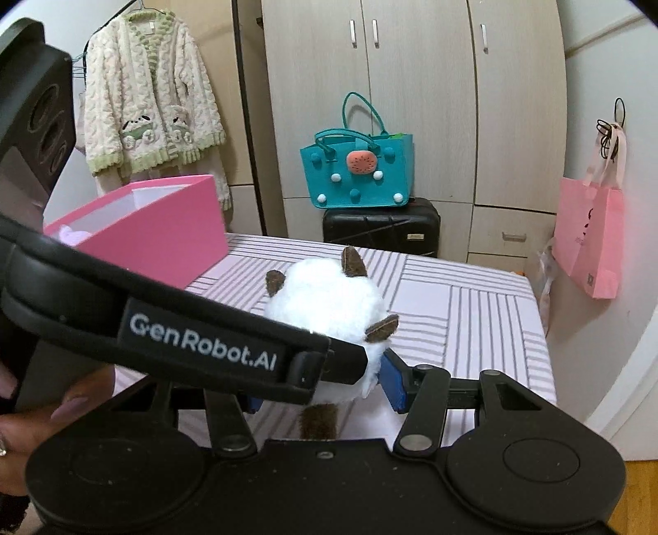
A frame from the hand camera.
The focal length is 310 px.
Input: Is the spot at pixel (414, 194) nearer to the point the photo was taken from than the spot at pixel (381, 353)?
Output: No
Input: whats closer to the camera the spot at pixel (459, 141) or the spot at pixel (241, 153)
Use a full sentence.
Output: Looking at the spot at pixel (459, 141) and the spot at pixel (241, 153), what sits nearer the lens is the spot at pixel (459, 141).
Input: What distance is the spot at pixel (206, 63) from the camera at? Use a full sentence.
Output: From where the picture was taken, the spot at pixel (206, 63) is about 948 millimetres away.
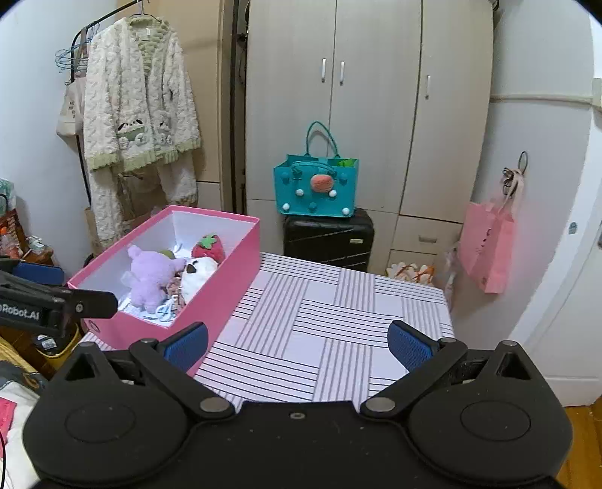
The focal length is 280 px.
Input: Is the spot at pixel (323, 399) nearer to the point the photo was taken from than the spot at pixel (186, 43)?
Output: Yes
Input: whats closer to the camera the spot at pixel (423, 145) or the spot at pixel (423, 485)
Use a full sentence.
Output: Looking at the spot at pixel (423, 145) and the spot at pixel (423, 485), what sits nearer the lens is the spot at pixel (423, 485).
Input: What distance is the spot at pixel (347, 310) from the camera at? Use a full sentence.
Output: From where the picture was taken, the spot at pixel (347, 310) is about 455 millimetres away.
